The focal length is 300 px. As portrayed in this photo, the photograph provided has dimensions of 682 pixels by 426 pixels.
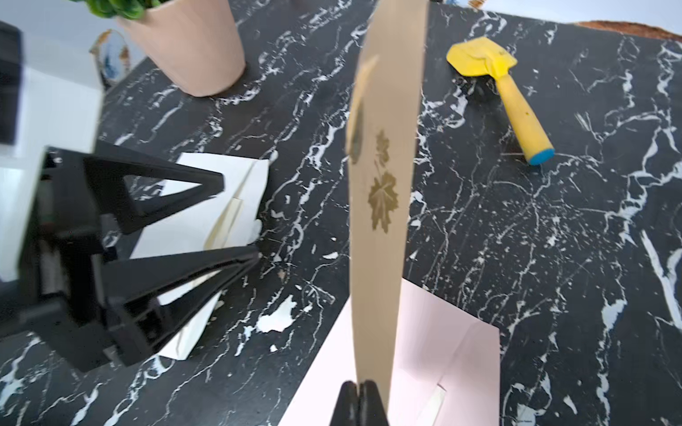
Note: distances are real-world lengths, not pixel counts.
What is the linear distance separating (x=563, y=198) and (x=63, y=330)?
37.6 cm

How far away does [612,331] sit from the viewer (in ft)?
0.729

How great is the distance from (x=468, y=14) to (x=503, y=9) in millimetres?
63

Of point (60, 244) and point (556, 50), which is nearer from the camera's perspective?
point (60, 244)

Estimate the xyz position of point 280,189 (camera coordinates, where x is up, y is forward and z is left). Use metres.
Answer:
(0.024, 0.354, 0.069)

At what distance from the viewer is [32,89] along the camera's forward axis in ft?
0.341

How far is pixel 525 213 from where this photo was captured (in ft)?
0.924

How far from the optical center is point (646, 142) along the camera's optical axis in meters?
0.291

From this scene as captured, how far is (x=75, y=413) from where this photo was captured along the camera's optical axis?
28.3cm

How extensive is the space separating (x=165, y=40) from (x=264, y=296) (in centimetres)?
30.4

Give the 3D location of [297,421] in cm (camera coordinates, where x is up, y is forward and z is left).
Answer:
(-15.9, 24.0, 3.5)

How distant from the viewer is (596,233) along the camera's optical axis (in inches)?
10.20

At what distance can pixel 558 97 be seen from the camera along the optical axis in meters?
0.338

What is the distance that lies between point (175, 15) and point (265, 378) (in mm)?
371

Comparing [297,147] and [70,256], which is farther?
[297,147]

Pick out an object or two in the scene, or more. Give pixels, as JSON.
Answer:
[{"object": "tan envelope", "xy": [385, 186]}]

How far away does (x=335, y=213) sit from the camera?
32.4cm

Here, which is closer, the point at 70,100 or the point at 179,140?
the point at 70,100
